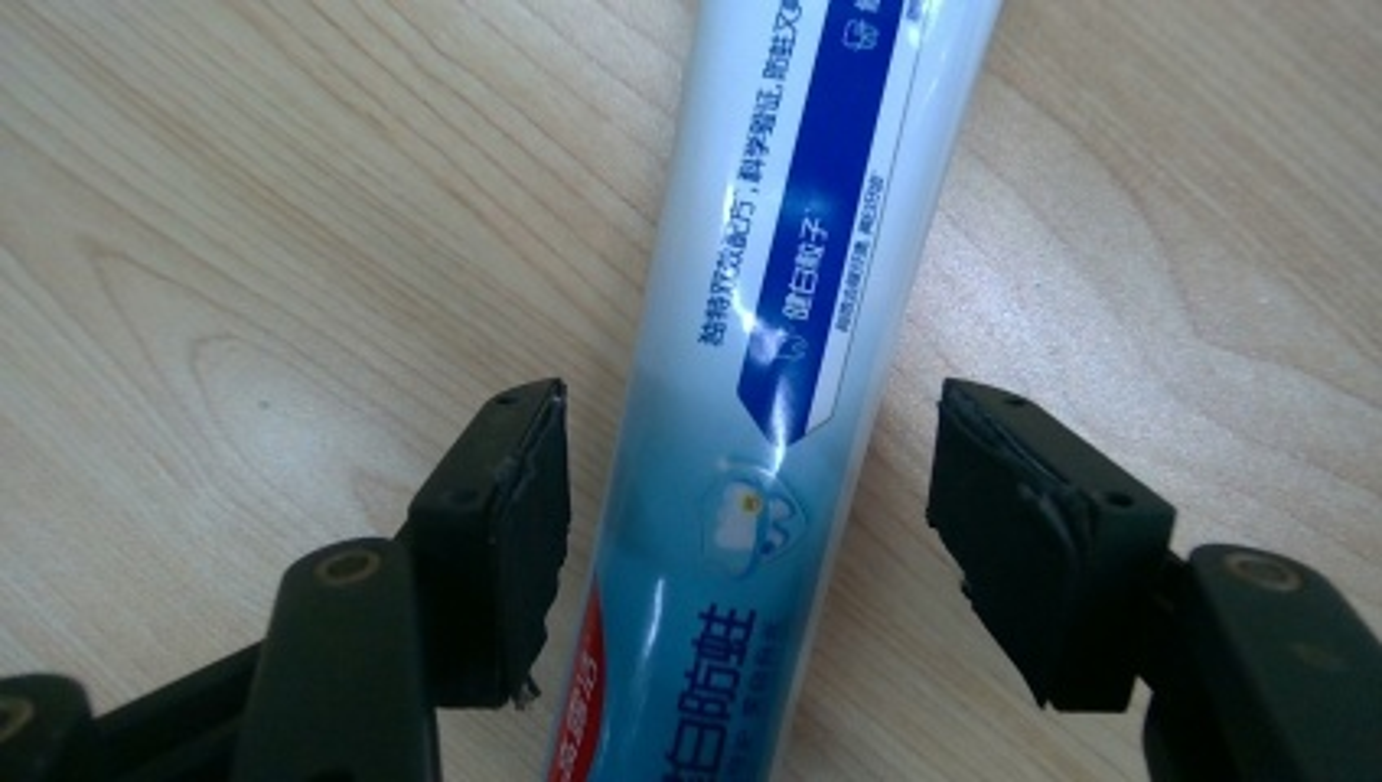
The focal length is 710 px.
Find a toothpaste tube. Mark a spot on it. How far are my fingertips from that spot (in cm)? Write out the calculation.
Where the fingertips would meet: at (745, 431), depth ≈ 11.2 cm
Toothpaste tube: at (826, 83), depth ≈ 10.3 cm
Forward = object depth - fingertip depth = 10.3 - 11.2 = -0.9 cm
Right of the fingertips ≈ 1.1 cm
Down from the fingertips ≈ -5.2 cm
Total distance = sqrt(forward^2 + right^2 + down^2) = sqrt((-0.9)^2 + 1.1^2 + (-5.2)^2) = 5.4 cm
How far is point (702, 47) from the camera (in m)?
0.109
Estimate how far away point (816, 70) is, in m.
0.104
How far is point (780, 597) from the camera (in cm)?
10.3
